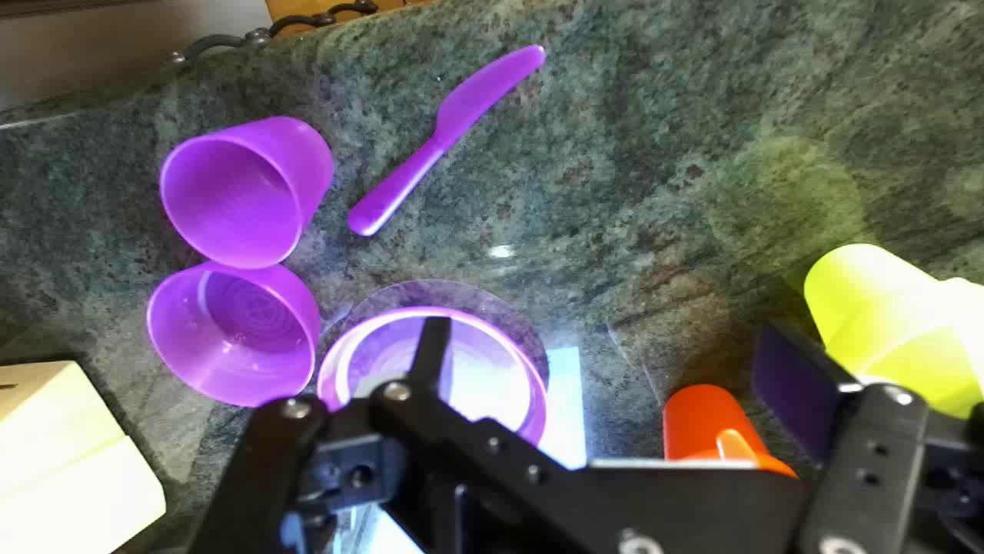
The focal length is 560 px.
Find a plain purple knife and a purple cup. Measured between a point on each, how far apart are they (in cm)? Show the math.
Plain purple knife: pixel (473, 97), depth: about 34.3 cm
Purple cup: pixel (244, 174), depth: about 37.0 cm
Offset across the image: about 15.7 cm
Depth offset = 37.0 - 34.3 = 2.7 cm
Total distance = sqrt(offset across the image^2 + depth offset^2) = sqrt(15.7^2 + 2.7^2) = 15.9 cm
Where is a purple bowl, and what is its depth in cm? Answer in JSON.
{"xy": [490, 387], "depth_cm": 45.6}
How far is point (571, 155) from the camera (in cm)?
35.8
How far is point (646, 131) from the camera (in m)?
0.346
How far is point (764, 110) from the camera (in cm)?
33.4
